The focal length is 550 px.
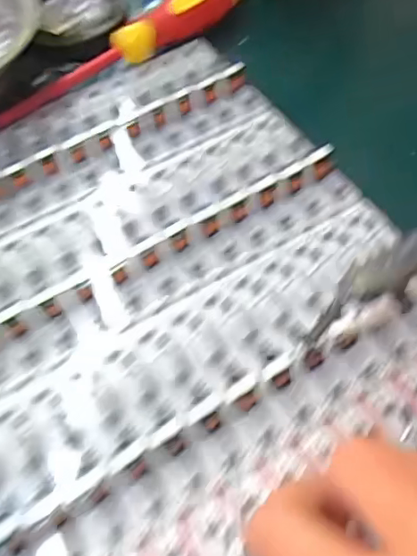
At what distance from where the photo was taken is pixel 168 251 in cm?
24.1

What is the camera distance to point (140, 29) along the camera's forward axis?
1.048ft

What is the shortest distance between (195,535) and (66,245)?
13.5cm

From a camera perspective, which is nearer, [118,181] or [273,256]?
[273,256]

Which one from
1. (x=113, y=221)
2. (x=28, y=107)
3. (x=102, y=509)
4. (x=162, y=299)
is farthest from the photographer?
(x=28, y=107)

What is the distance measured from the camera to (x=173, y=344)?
21.9cm

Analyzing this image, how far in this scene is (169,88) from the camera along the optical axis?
0.987ft

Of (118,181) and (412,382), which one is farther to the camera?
(118,181)

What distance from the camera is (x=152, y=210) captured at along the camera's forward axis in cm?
25.4

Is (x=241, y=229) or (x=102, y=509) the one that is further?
(x=241, y=229)

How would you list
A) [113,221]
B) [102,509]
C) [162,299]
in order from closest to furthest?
[102,509], [162,299], [113,221]

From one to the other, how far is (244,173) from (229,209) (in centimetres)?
3.0

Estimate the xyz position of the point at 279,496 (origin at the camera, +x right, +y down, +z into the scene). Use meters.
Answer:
(0.019, 0.059, 0.146)

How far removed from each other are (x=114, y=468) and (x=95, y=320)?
2.64 inches

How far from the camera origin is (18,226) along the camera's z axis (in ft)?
0.87

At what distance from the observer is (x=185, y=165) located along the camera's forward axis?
0.27 meters

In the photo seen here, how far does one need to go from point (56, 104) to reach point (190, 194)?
0.10 meters

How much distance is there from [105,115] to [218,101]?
0.06m

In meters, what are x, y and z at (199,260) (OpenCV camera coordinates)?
(-0.004, -0.008, 0.239)

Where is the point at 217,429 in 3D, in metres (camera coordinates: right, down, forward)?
(0.003, 0.055, 0.198)

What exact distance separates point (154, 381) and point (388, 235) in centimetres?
11.4

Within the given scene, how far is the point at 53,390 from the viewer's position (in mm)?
215

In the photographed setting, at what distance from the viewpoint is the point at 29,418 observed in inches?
8.27
